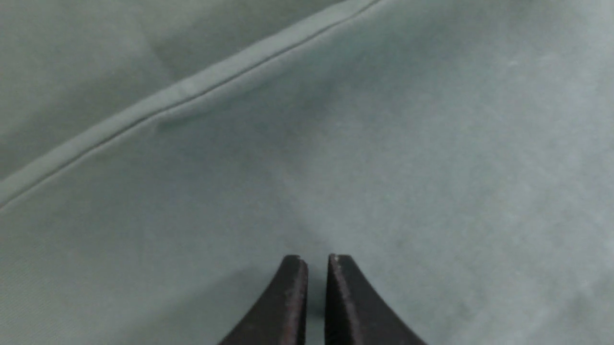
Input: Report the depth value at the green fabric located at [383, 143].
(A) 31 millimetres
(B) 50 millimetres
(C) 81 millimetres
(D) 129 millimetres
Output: D
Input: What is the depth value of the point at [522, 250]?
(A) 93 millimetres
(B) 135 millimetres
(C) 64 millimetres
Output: B
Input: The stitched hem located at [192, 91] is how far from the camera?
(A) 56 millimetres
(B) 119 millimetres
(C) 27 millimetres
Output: B
